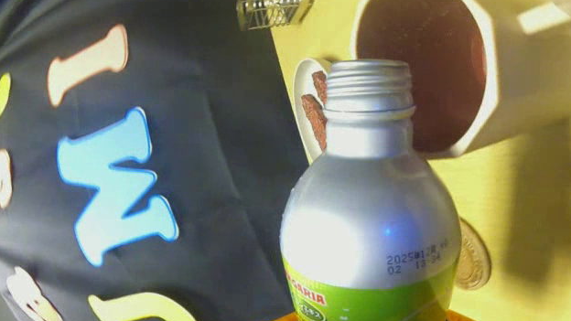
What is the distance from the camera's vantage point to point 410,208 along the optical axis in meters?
0.076

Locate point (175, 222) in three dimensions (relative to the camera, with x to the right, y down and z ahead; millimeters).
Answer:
(-256, 147, 633)

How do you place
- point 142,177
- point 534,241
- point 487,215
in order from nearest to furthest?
1. point 534,241
2. point 487,215
3. point 142,177

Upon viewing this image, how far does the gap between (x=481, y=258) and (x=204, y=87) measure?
0.667 m

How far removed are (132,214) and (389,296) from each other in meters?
0.680

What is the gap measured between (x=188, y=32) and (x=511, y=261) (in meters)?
0.828

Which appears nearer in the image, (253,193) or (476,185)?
(476,185)

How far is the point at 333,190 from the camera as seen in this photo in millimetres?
83

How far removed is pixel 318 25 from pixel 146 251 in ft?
2.042

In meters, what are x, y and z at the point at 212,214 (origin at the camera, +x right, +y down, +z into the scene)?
(-0.166, 0.129, 0.645)

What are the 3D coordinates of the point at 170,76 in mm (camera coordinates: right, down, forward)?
(-292, -235, 671)

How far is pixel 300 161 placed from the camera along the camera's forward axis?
2.242 feet

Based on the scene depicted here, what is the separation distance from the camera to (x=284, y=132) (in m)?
0.688

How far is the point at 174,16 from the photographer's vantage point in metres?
0.686

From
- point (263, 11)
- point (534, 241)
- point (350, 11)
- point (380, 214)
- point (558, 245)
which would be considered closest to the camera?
point (380, 214)

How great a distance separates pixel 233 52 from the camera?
0.696 metres

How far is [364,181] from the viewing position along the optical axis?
81mm

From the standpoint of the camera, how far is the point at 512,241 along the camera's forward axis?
0.177 m

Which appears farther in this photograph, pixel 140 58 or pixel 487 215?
pixel 140 58

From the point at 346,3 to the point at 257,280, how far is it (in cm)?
63.4

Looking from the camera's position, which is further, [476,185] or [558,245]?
[476,185]

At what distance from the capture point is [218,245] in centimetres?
63.7

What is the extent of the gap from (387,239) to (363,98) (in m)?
0.045
